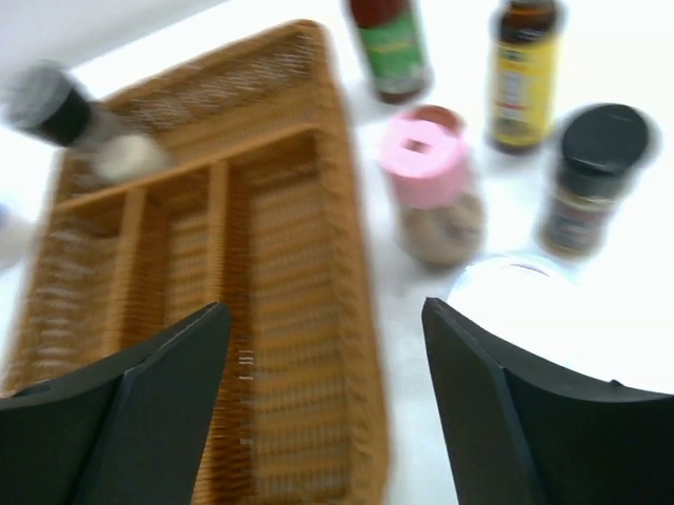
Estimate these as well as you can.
Input: Is the pink-lidded jar at (424, 158) at a distance of less than 9.7 inches from the tips of the gripper fingers?
Output: yep
Input: So is the brown bottle at (524, 55) closer to the fingertips, or the black-lidded jar at (605, 142)?
Output: the black-lidded jar
Input: From the fingertips, how far forward (along the gripper axis) is the wicker tray at (249, 226)?
Output: 6.4 inches
Input: On which side, left or right, of the fingers is the wicker tray at (249, 226)?
Output: left
